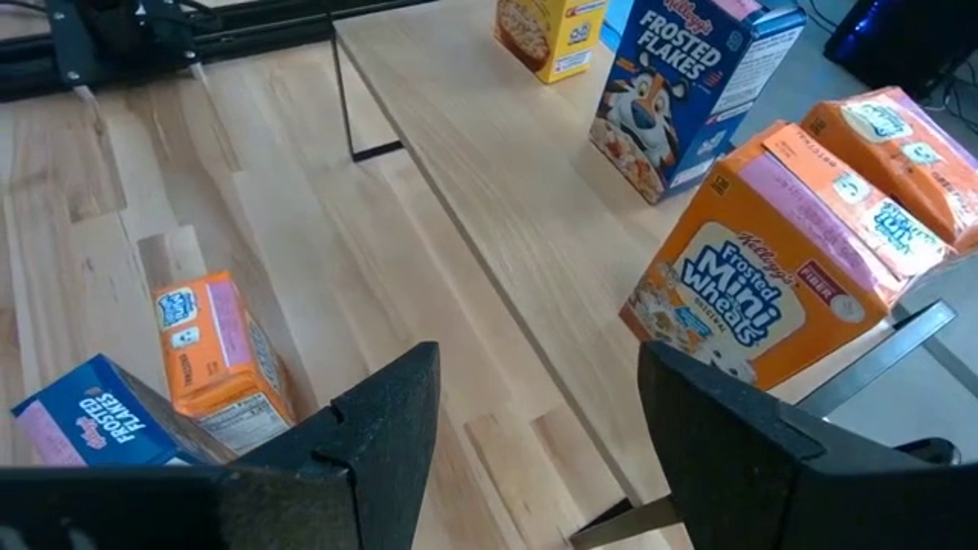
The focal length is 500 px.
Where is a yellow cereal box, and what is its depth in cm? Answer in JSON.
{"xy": [547, 29], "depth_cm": 34.3}
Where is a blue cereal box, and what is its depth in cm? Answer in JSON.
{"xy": [705, 48], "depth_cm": 24.1}
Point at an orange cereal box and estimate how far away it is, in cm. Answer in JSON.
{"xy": [874, 129], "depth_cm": 18.4}
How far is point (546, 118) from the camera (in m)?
0.35
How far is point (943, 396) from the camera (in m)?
1.41
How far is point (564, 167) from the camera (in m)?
0.33
